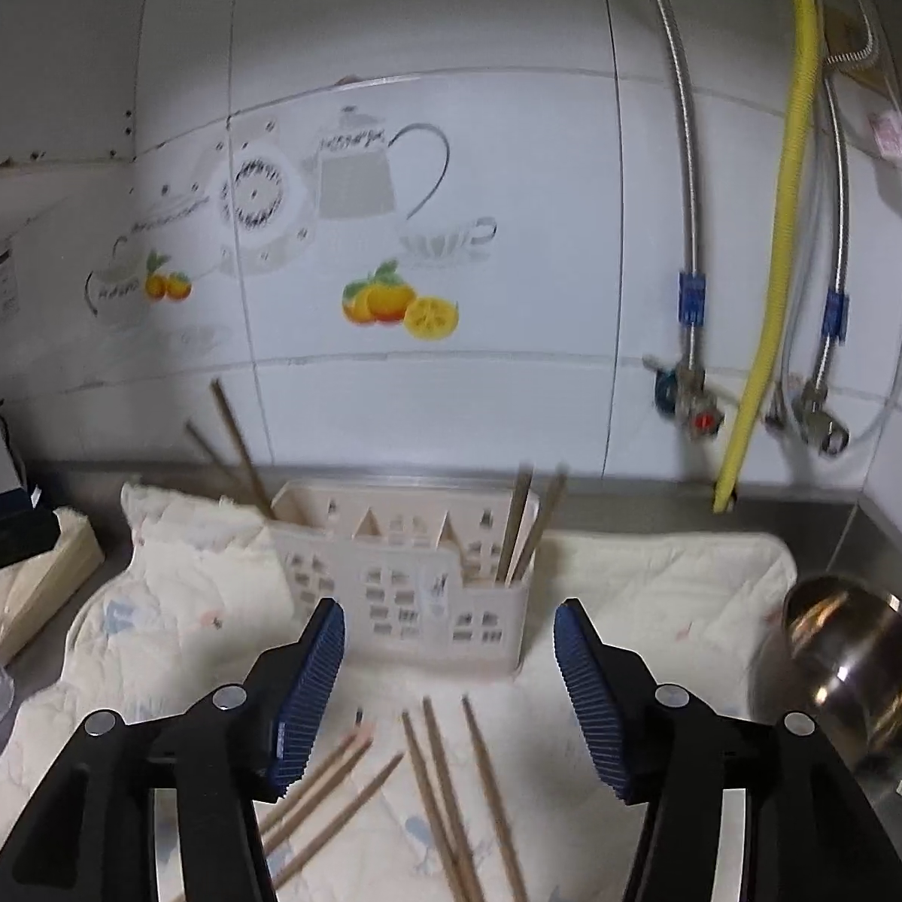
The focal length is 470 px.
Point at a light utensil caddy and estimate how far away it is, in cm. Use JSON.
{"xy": [407, 559], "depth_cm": 29.8}
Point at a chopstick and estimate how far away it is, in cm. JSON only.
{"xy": [507, 841], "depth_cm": 23.6}
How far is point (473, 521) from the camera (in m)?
0.349
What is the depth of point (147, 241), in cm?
34.7
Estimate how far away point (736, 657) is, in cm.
34.5
